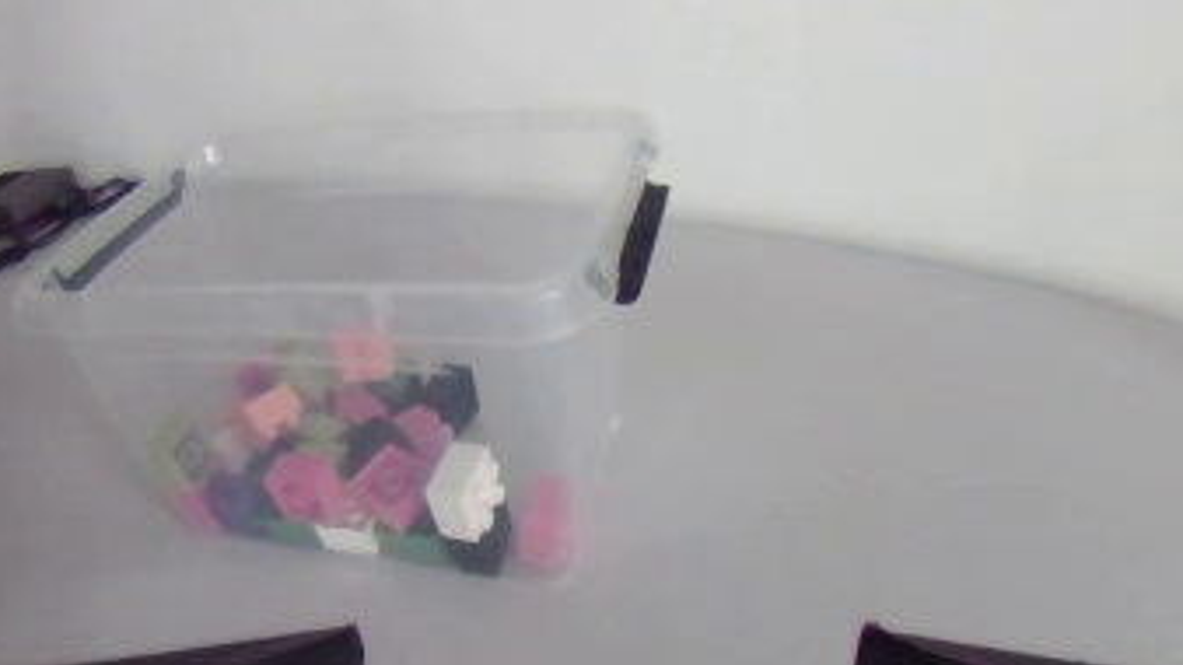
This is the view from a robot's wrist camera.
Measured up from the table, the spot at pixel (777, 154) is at 65 millimetres.
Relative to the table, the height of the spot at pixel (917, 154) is 84 millimetres.
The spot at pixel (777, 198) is 26 millimetres above the table.
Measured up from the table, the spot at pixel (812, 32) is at 172 millimetres.
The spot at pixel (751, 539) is 0 millimetres above the table.
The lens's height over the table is 305 millimetres.
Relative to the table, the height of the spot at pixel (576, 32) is 160 millimetres.
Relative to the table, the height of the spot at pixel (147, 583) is 0 millimetres.
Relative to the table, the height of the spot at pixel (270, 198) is 139 millimetres.
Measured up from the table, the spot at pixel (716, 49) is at 151 millimetres.
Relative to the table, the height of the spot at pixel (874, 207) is 32 millimetres.
